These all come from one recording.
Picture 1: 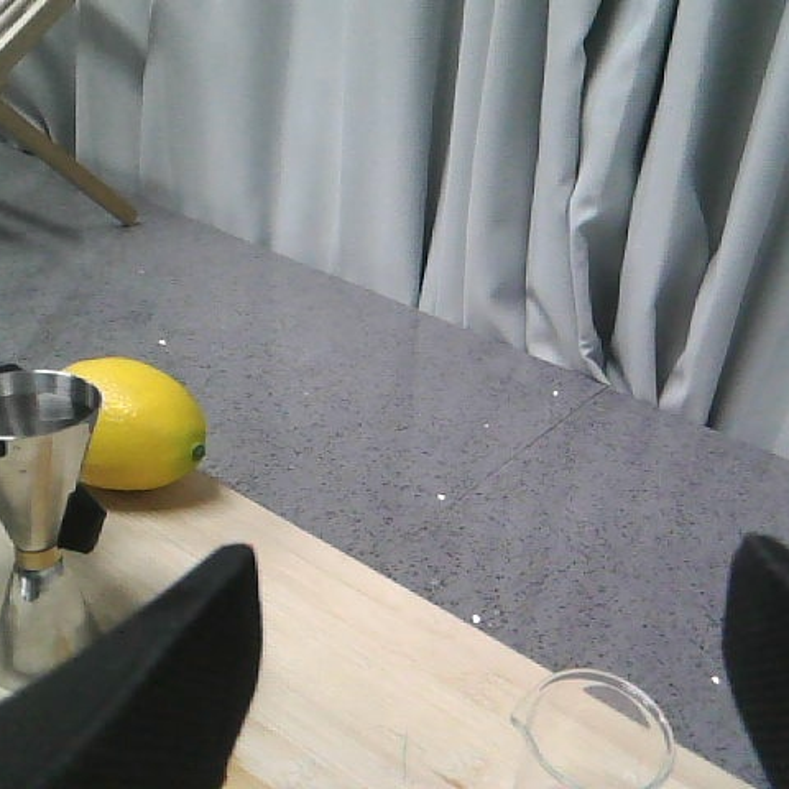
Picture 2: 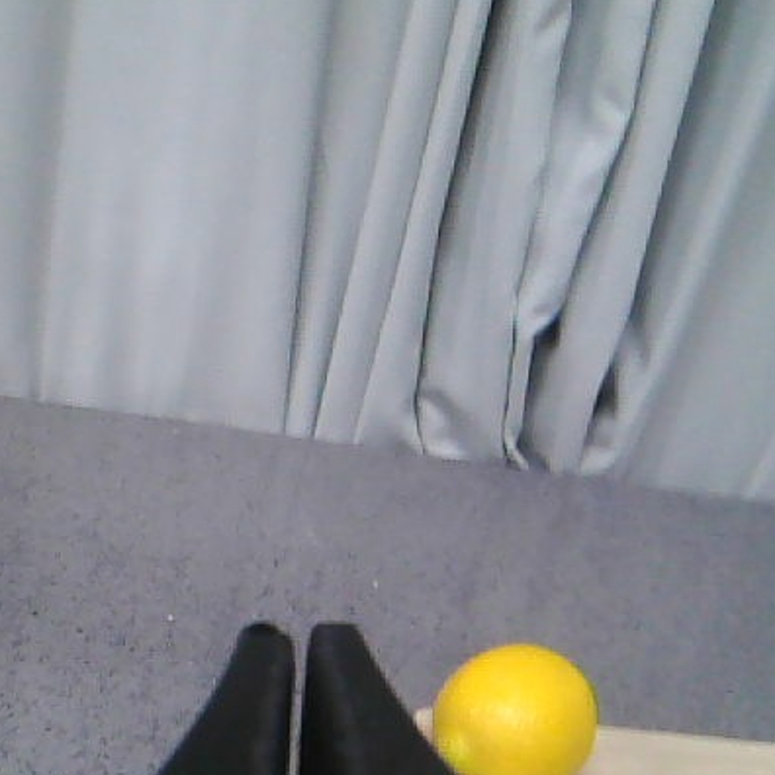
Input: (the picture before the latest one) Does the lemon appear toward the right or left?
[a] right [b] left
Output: [b] left
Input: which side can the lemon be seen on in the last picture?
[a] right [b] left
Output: [a] right
